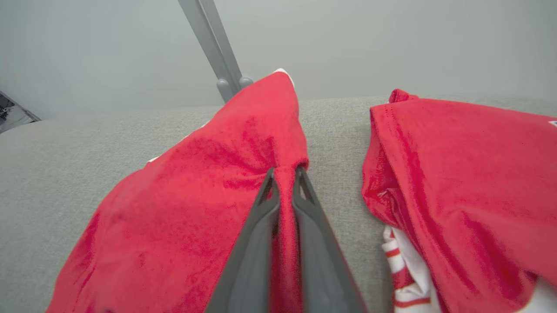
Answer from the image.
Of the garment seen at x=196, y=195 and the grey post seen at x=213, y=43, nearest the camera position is the garment.
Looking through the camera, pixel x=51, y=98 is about 77.5 cm away.
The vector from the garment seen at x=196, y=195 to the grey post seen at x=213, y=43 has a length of 50.2 cm.
